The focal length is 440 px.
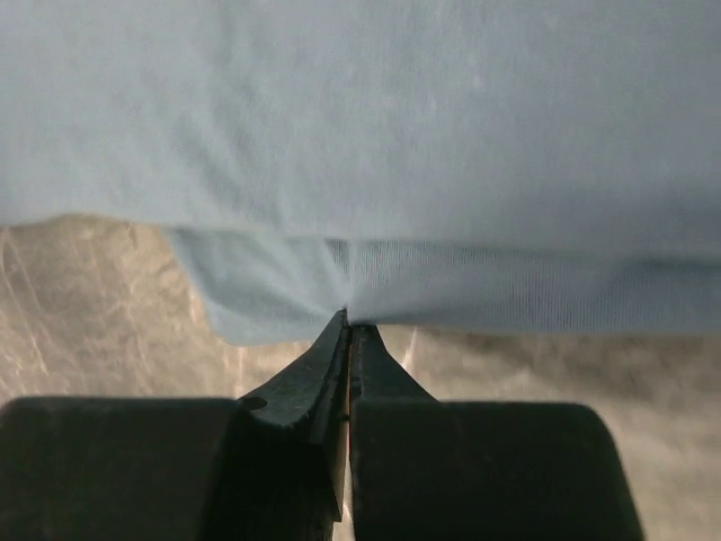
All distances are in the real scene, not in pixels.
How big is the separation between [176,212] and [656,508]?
193 mm

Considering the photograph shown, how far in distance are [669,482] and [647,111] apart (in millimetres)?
111

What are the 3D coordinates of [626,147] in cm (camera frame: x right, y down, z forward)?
(5.6, -2.6, 9.5)

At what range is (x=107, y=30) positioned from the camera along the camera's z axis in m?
0.154

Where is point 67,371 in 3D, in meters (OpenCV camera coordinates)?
(-0.227, 0.078, 0.329)

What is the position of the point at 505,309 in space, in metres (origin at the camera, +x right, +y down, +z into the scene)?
(0.039, 0.012, 0.126)

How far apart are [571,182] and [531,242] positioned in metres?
0.018

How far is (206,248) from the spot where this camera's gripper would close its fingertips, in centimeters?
7.3

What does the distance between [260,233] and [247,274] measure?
22 mm

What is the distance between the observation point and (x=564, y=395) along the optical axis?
13.6 centimetres

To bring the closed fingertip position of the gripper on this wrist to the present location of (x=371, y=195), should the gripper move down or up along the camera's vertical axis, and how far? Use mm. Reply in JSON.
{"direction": "up", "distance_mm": 39}

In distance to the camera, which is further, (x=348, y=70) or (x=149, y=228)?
(x=149, y=228)

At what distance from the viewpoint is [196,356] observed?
22.9cm

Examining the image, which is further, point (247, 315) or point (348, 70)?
point (247, 315)

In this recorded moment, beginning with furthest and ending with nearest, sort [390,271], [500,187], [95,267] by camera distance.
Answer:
[95,267] > [390,271] > [500,187]

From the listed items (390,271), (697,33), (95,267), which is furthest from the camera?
(95,267)

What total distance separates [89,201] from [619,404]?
0.717 ft

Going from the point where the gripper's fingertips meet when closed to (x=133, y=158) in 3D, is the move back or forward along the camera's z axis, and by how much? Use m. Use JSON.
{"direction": "forward", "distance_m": 0.021}

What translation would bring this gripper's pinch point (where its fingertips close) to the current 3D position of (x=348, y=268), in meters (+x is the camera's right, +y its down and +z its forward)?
(-0.001, -0.018, -0.005)

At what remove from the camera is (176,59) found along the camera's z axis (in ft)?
0.473

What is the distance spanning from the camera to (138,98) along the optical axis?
15.9 centimetres

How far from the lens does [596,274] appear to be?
11.2cm

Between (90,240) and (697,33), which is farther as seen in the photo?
(90,240)

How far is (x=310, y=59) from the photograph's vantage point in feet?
0.401

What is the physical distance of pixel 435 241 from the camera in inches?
4.93

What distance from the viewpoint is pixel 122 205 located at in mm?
183

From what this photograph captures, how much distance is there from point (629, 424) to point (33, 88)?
0.256 meters
